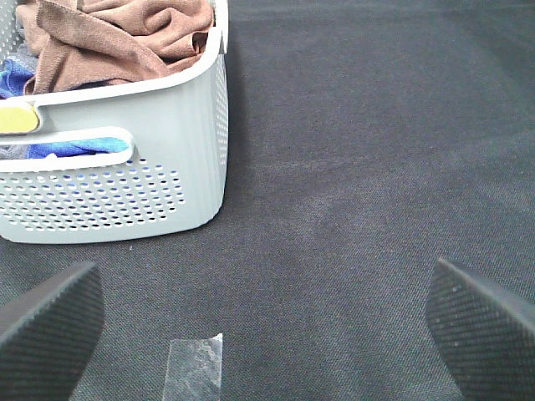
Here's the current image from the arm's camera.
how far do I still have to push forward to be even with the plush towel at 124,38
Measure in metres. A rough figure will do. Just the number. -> 0.37
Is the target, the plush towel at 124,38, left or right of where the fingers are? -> left
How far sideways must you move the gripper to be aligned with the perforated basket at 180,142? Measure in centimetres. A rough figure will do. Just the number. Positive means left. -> +6
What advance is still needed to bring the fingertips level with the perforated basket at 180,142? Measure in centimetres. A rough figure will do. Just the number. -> 21
